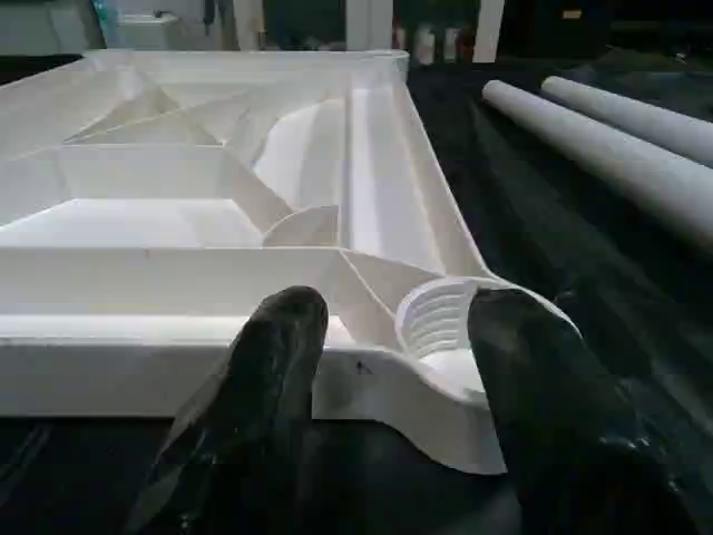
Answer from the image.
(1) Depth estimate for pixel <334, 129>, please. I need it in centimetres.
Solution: Looks like 33.3 centimetres.
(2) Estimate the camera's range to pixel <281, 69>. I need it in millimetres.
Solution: 412 millimetres or so.
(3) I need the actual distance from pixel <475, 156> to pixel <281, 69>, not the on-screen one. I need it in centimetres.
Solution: Straight line: 20.2 centimetres.
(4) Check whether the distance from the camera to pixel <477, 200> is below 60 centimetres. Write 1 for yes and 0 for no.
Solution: 1
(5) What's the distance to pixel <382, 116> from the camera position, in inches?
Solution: About 14.0 inches.
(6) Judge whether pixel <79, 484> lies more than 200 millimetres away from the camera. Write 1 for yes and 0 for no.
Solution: 0
